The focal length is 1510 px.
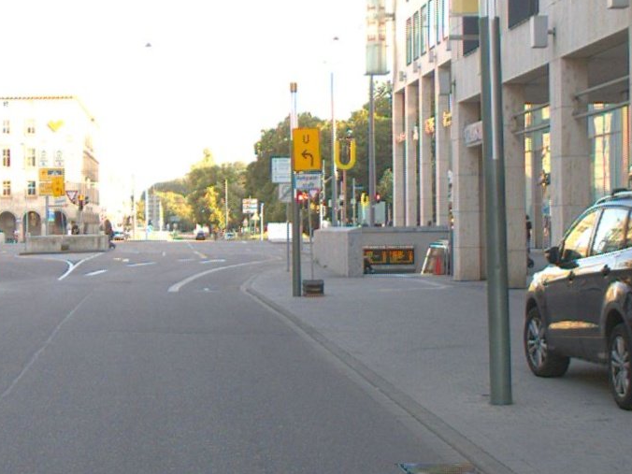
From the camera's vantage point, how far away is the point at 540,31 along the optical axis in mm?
28405

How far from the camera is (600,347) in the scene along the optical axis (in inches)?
525

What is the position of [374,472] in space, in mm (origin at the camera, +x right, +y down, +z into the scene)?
(377, 1471, 9996)

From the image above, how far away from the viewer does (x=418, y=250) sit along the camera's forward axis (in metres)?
55.9

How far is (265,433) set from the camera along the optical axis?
1179 cm

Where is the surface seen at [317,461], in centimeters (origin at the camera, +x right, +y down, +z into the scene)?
(1, 145, 1032)

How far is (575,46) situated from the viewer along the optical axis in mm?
27222

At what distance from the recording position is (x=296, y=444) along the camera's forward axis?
1120 cm

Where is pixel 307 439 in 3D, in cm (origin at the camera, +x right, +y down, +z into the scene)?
(-7, 146, 1149)

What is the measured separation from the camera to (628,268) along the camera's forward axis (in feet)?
41.0

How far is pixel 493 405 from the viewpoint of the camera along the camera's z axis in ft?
43.8

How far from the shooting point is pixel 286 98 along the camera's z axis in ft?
108

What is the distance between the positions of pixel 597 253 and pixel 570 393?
134cm
